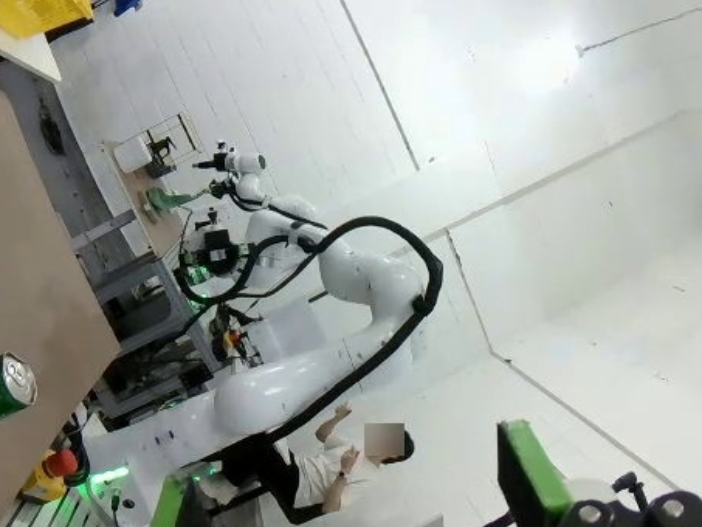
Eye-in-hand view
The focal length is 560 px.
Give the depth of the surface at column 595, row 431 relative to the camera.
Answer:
The photo places the surface at column 595, row 431 at a depth of 9.5 ft.
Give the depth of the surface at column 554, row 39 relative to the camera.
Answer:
The photo places the surface at column 554, row 39 at a depth of 14.3 ft.
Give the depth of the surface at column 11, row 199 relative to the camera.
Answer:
The photo places the surface at column 11, row 199 at a depth of 2.8 ft.
